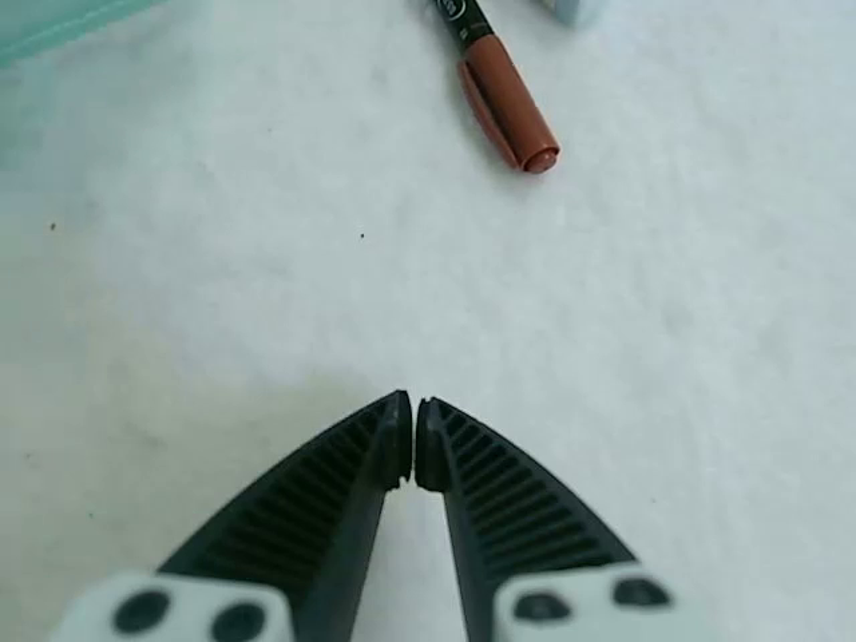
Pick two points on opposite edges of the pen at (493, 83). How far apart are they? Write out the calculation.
Physical size ≈ 1.5 cm
Endpoints: (467, 98), (517, 71)
Size in pixels = √((517 - 467)² + (98 - 71)²) = 57 px
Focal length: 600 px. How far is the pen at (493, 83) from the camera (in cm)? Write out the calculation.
Distance = focal length · physical size / size in pixels = 600 · 1.5 / 57 = 15.8 cm
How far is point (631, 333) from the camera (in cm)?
16.0
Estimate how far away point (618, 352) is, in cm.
15.9
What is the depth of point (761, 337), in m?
0.16
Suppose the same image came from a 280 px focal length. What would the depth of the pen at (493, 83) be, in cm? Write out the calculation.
Distance = focal length · physical size / size in pixels = 280 · 1.5 / 57 = 7.4 cm
